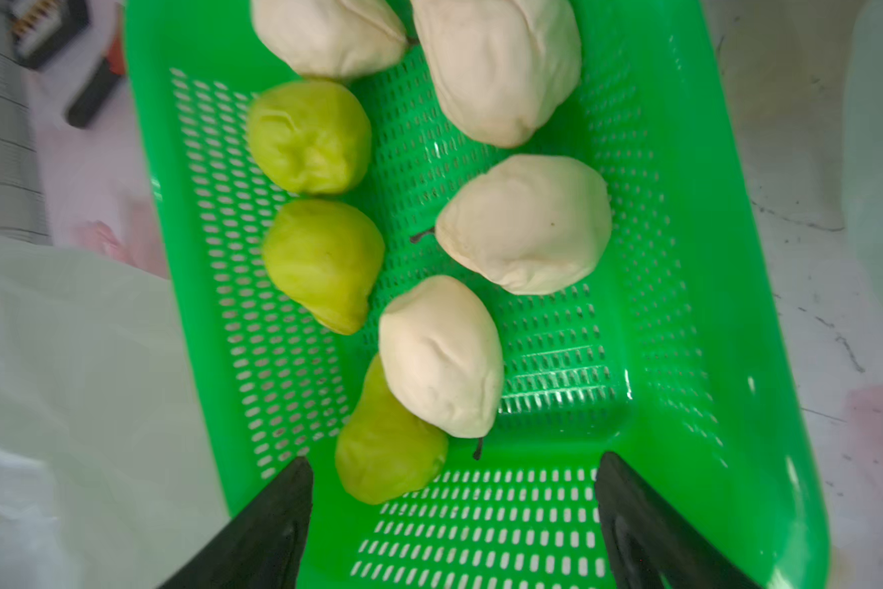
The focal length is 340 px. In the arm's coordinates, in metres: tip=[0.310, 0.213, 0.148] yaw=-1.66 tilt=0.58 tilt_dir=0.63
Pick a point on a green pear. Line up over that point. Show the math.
Green pear: at (322, 242)
Where the gripper would land: (532, 359)
Offset right in the image ≈ -0.110 m
Offset up in the image ≈ 0.067 m
Image right, in the arm's axes = (cos(yaw), sin(yaw)) = (cos(-1.66), sin(-1.66)) = (-0.089, -0.996)
Image up, in the arm's axes = (-sin(yaw), cos(yaw)) = (0.996, -0.089)
Move = offset right * image right + offset up * image up = -0.110 * (-0.089, -0.996) + 0.067 * (0.996, -0.089) = (0.077, 0.104) m
Target = tip + move = (0.310, 0.213) + (0.077, 0.104) = (0.387, 0.317) m
Distance to move = sqrt(0.077^2 + 0.104^2) = 0.129 m
Lined up before the move (within 0.02 m)? 0.129 >= 0.02, so no
